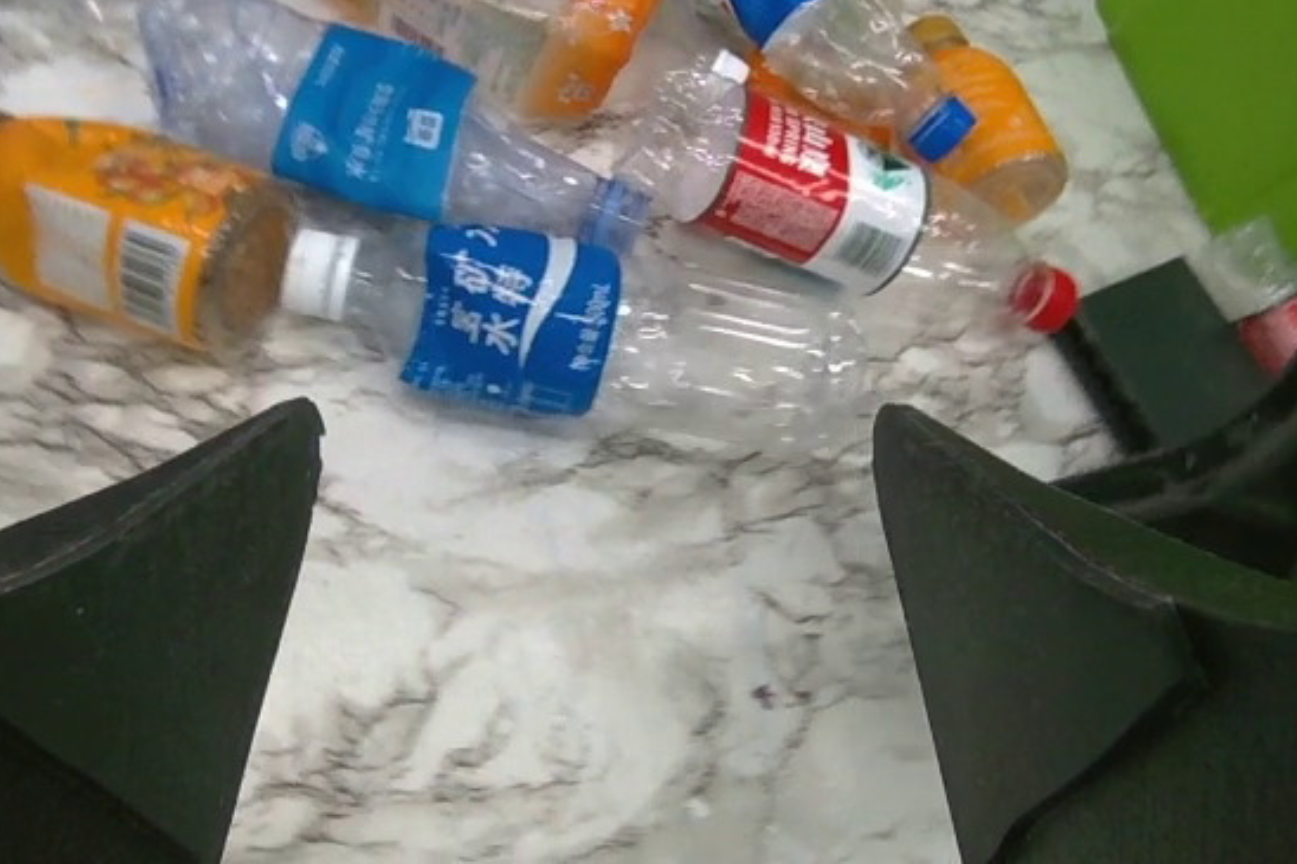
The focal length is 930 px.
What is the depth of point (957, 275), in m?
0.437
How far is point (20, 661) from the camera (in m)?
0.077
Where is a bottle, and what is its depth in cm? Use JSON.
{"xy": [358, 117], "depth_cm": 34.1}
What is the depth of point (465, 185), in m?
0.365
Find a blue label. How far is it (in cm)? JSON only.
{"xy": [521, 306], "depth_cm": 31.3}
